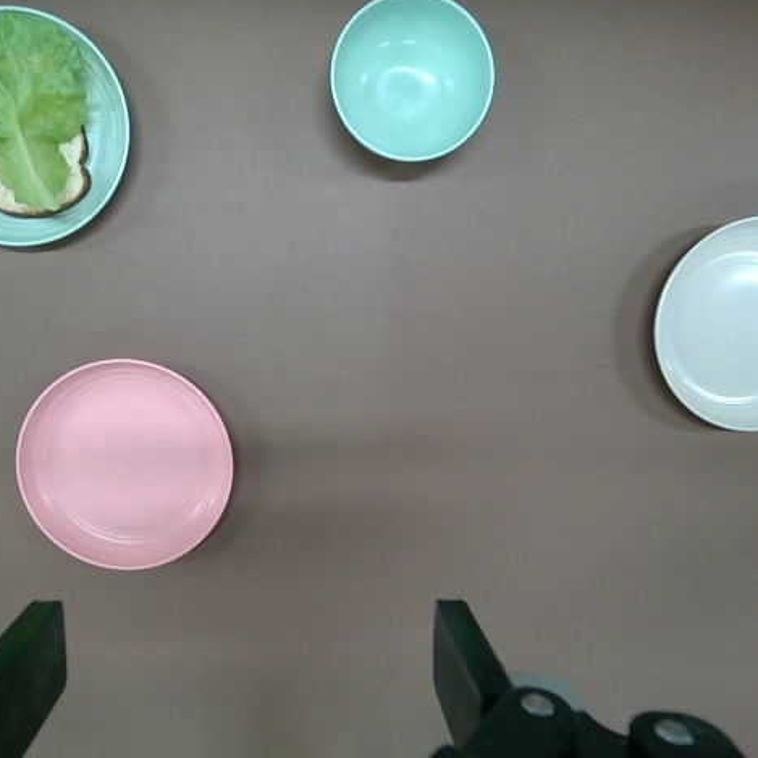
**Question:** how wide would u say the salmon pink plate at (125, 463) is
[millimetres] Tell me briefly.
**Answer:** 198 mm wide.

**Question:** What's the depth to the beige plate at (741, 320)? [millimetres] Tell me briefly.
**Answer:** Close to 583 mm.

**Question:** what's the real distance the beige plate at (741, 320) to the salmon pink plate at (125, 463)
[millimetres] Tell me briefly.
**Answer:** Looks like 596 mm.

